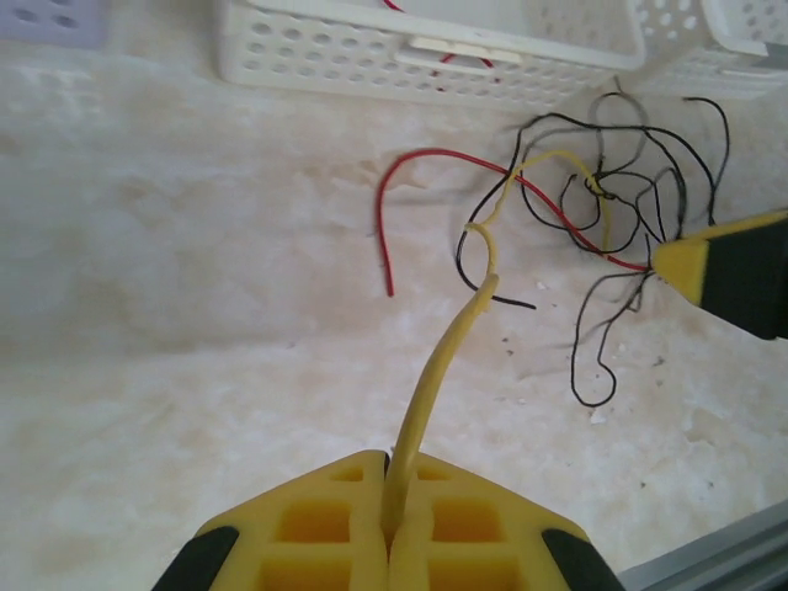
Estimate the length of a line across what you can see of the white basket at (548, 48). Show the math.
Actual size: about 24.9 cm
Edge pixels: (219, 56), (644, 56)
Apparent size = 644 - 219 = 425 px
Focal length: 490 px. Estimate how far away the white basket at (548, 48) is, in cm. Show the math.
Distance from the camera = focal length * actual size / apparent size = 490 * 24.9 / 425 = 28.7 cm
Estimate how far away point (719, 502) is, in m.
0.362
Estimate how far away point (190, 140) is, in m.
0.257
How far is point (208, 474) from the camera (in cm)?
23.0
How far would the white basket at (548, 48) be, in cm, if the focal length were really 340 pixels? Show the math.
Distance from the camera = focal length * actual size / apparent size = 340 * 24.9 / 425 = 19.9 cm
